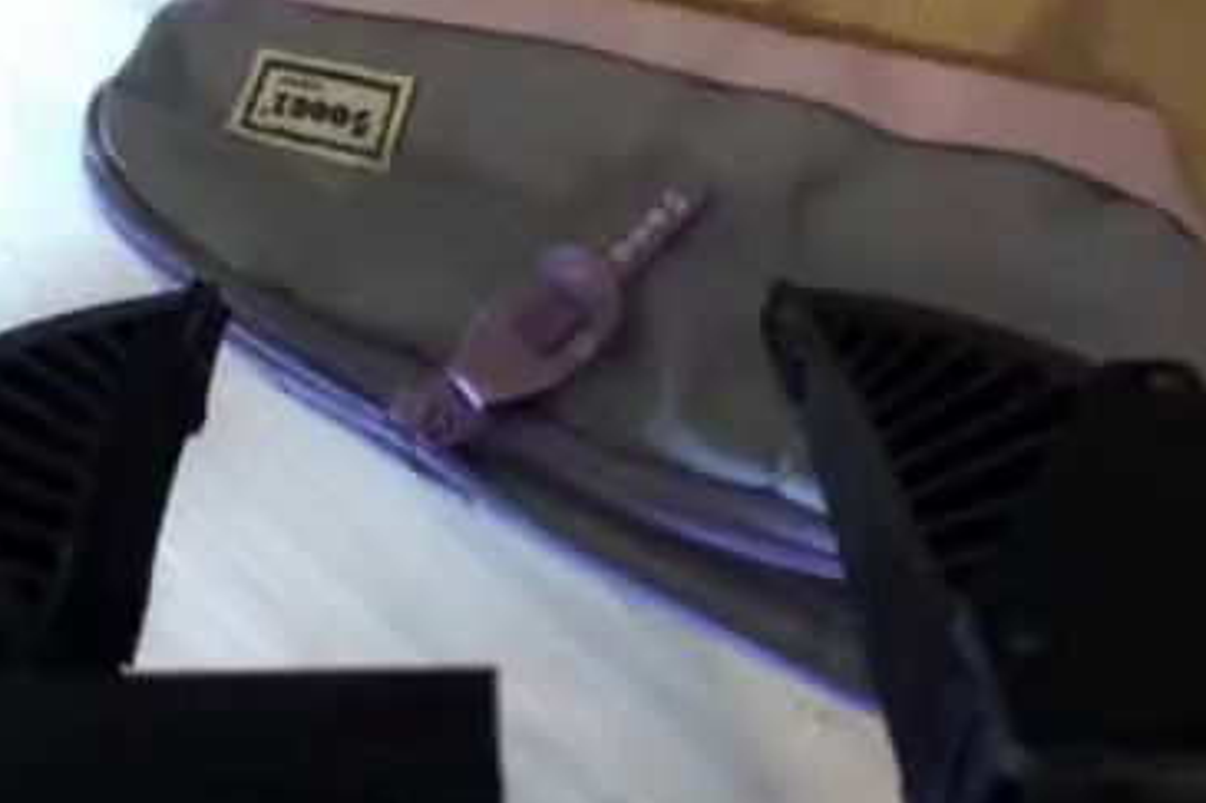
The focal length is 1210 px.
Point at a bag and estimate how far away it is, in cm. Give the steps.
Pixel: (867, 229)
Edge pixels: (503, 506), (753, 29)
Apparent size = sqrt((753 - 503)^2 + (506 - 29)^2) = 539 px
True size: about 10.3 cm
Depth = focal length * true size / apparent size = 1210 * 10.3 / 539 = 23.1 cm
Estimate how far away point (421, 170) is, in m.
0.235
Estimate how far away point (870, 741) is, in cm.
30.5
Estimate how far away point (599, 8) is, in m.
0.247
